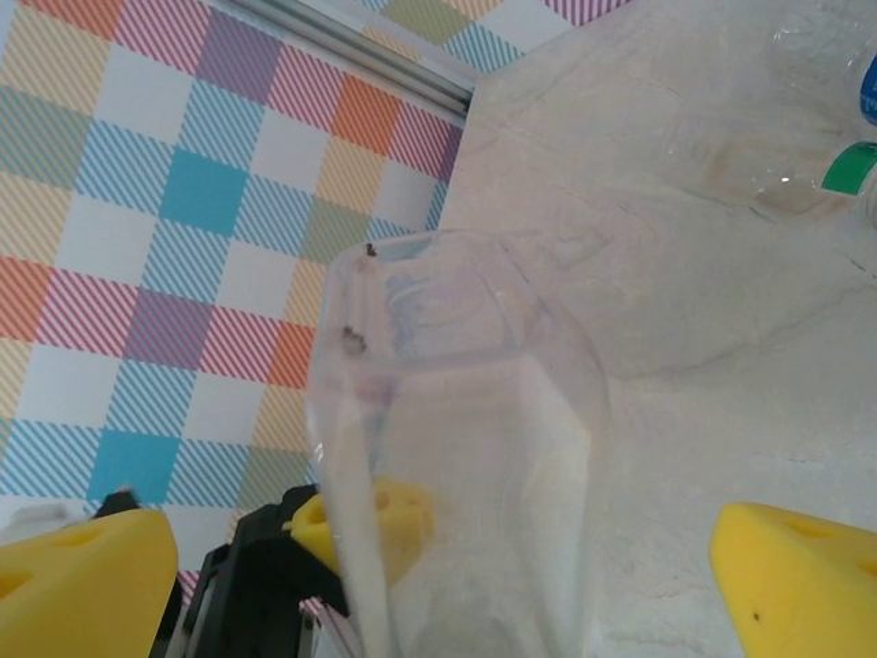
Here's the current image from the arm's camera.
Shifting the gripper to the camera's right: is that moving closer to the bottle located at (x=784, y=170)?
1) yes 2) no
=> 1) yes
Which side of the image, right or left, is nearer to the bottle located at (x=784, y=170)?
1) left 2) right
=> 2) right
